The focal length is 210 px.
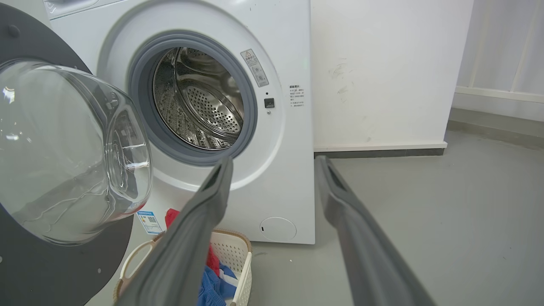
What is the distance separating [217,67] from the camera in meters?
0.82

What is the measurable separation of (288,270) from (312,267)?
0.07 metres

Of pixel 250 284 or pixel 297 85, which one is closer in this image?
pixel 297 85

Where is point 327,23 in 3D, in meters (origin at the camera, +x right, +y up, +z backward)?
(0.245, 0.539, -0.881)

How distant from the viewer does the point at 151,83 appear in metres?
0.58

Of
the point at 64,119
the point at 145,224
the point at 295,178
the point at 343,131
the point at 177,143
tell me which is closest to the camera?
the point at 64,119

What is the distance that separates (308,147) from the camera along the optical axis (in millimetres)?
505

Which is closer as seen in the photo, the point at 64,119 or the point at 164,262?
the point at 164,262

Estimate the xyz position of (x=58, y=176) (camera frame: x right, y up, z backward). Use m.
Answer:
(-0.303, -0.036, -0.293)

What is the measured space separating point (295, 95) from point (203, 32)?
0.23 meters

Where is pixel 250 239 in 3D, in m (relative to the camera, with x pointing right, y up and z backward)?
(-0.063, -0.289, -0.694)

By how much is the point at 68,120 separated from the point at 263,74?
350 millimetres

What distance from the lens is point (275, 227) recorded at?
650 millimetres

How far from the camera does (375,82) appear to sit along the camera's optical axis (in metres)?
0.96

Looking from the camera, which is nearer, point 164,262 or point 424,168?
point 164,262

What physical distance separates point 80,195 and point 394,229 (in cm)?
84.1

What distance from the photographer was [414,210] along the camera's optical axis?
0.77 meters

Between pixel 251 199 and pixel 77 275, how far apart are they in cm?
38.8

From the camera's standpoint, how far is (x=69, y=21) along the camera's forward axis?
0.46 meters

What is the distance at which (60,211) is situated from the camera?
29.5 centimetres

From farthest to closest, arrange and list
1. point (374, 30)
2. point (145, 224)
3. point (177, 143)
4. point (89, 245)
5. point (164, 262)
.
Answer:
point (374, 30)
point (145, 224)
point (177, 143)
point (89, 245)
point (164, 262)

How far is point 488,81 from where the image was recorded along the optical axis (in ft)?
3.90

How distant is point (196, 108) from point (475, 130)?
152.6 centimetres
